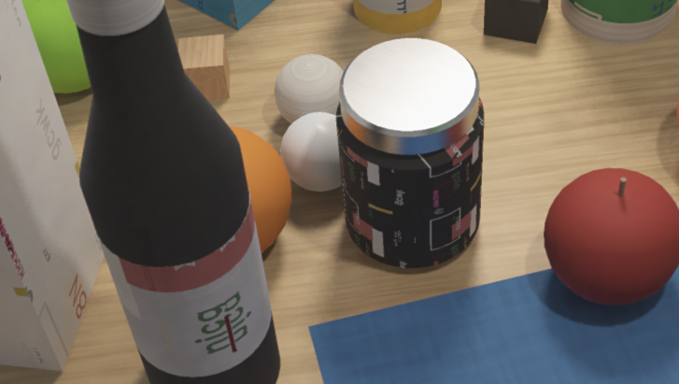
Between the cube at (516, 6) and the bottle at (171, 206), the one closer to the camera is the bottle.
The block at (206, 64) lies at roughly 0.63 m from the camera.
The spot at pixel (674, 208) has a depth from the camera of 0.52 m.
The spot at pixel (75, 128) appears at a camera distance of 0.64 m.
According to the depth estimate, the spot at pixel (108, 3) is 0.36 m from the camera.
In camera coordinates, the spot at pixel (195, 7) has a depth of 0.70 m.
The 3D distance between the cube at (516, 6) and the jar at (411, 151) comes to 0.18 m.
